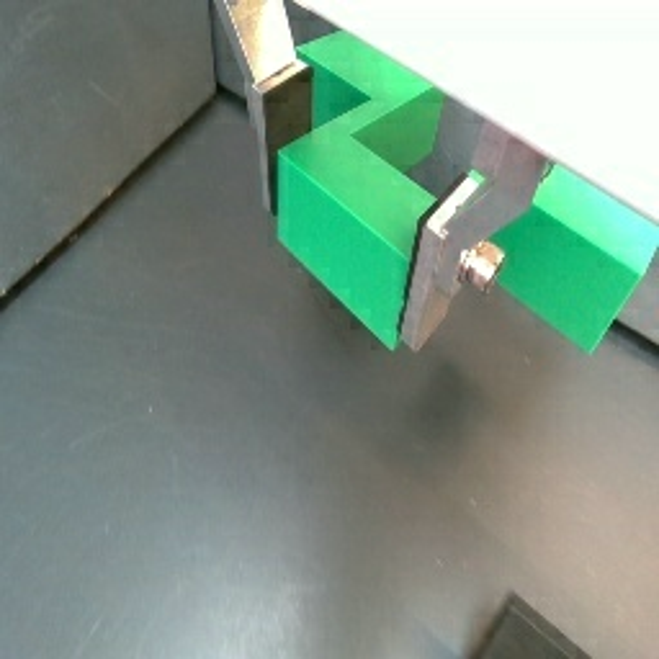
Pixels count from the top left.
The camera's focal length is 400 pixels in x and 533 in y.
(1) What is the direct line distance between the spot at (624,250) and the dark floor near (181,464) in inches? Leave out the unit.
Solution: 7.7
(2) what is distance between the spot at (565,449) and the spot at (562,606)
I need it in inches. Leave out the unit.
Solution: 2.2
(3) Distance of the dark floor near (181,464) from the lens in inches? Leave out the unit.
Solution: 7.7
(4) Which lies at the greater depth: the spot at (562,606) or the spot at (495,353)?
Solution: spot at (495,353)
